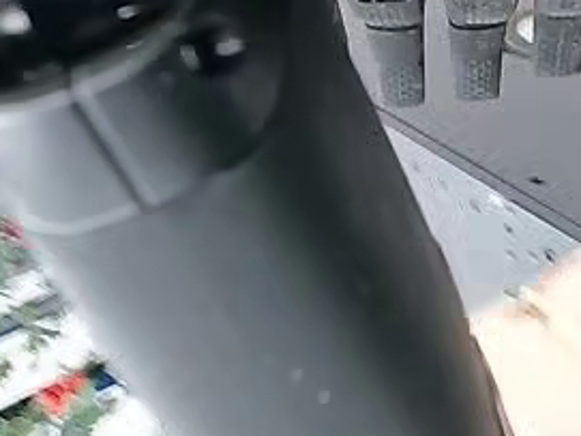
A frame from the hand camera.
Operator: Camera distance of point 374,185?
Robot: The camera's distance to point 374,185 comes out to 6.6 cm.
Operator: How far is point 436,413 from where the picture was taken?
Robot: Point 436,413 has a depth from the camera of 7.5 cm.
Operator: What depth would a depth sensor at the camera report for point 170,162?
Robot: Point 170,162 has a depth from the camera of 5.4 cm.
Operator: Which is nearer to us in this shot, point 539,209 or point 406,303?
Robot: Of point 539,209 and point 406,303, the camera is closer to point 406,303.
Operator: i need the depth for point 251,357
Robot: The estimated depth of point 251,357 from the camera is 6.4 cm.
Operator: What's the depth of point 206,430 in this frame?
Robot: Point 206,430 appears at a camera distance of 7.1 cm.
